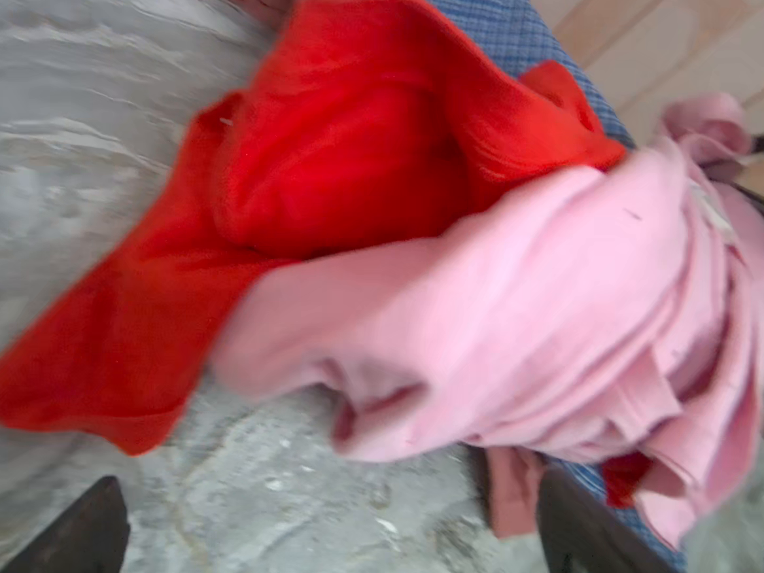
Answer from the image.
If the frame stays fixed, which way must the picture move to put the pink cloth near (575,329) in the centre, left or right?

left

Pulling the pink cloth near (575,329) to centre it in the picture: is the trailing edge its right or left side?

right

